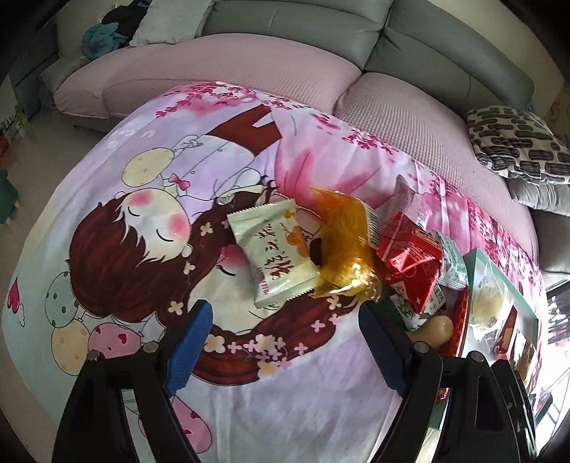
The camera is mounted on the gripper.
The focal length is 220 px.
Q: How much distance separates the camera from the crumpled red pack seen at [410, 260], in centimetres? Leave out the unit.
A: 14.7
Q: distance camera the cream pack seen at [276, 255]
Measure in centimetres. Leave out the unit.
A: 17.8
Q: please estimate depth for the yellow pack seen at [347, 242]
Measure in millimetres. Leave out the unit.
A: 165
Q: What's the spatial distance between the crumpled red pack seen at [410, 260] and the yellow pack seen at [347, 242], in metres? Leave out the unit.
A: 0.052
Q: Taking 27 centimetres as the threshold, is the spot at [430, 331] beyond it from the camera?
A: no
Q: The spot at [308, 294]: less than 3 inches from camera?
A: no
